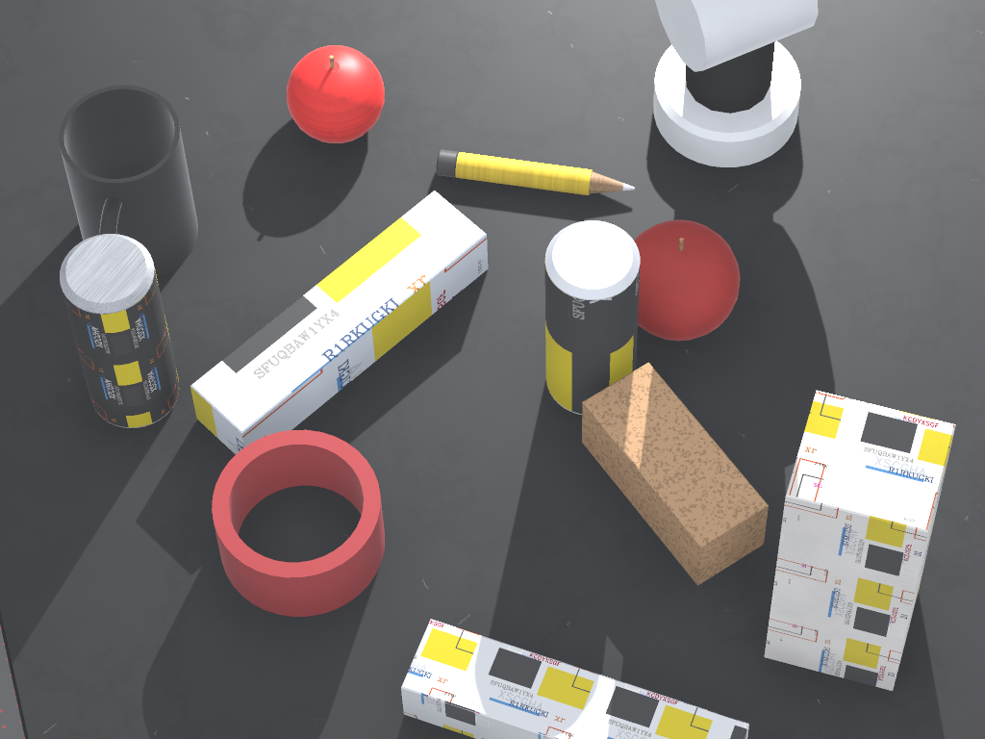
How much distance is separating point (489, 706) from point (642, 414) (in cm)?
19.8

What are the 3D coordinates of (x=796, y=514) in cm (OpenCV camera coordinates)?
(15.6, 7.4, 150.5)

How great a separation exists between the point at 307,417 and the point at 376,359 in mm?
56

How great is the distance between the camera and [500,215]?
1813 millimetres

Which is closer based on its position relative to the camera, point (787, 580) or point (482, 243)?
point (787, 580)

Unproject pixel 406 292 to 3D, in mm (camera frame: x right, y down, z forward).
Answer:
(-51, -46, 1738)

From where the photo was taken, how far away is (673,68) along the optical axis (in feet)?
5.990

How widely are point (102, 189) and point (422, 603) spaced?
0.306 m

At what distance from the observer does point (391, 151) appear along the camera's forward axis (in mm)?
1840

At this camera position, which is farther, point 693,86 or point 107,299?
point 693,86

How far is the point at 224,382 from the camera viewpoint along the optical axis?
1.708 metres

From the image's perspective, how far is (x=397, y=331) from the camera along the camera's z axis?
5.758 feet

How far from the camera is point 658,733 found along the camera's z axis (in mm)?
1590

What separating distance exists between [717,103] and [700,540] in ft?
1.005

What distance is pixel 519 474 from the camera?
5.632ft

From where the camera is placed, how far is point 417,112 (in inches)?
73.06

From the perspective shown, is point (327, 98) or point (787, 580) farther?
point (327, 98)
